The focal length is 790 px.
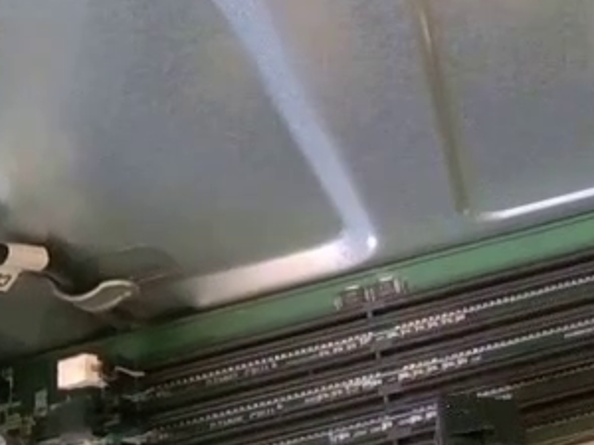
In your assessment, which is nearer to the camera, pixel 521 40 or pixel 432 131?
pixel 521 40

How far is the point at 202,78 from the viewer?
0.128m

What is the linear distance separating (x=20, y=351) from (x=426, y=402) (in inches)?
4.06

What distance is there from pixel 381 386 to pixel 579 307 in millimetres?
50

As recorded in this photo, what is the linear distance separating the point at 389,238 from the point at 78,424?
0.081m

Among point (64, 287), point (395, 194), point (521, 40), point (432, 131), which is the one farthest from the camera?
point (64, 287)

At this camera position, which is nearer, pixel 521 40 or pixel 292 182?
pixel 521 40

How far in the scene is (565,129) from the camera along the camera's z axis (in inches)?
5.92

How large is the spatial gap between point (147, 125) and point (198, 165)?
0.016m

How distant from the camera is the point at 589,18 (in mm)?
120

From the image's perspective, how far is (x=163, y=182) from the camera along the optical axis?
0.512ft

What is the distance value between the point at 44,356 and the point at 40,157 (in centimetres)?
8.6

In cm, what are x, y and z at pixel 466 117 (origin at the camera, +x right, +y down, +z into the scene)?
(3.1, -1.9, 14.1)

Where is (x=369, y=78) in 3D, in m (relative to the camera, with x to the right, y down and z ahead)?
(0.012, -0.024, 0.127)

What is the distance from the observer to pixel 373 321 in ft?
0.619

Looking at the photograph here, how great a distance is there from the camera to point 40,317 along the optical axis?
0.195 m

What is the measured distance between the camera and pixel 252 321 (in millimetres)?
199

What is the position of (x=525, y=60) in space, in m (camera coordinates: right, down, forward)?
(0.039, -0.028, 0.128)

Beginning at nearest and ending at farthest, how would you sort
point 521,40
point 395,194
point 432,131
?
point 521,40 < point 432,131 < point 395,194

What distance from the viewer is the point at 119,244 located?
0.176m

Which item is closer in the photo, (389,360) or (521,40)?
(521,40)

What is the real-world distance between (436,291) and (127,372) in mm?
76

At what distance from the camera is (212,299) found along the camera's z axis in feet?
0.669
